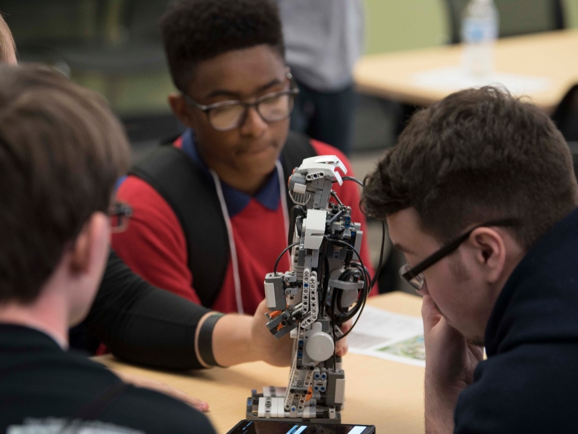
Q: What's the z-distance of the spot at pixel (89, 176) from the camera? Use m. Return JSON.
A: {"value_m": 0.93}
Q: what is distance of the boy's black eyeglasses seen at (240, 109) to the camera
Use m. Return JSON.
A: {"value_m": 1.50}
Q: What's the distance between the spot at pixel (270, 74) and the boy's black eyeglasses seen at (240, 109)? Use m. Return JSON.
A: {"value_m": 0.06}
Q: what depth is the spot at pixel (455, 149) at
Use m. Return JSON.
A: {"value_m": 1.10}
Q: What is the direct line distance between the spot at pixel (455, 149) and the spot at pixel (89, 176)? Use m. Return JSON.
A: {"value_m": 0.36}
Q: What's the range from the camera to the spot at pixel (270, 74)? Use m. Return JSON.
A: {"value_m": 1.52}
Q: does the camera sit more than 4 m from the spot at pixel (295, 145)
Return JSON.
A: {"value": false}
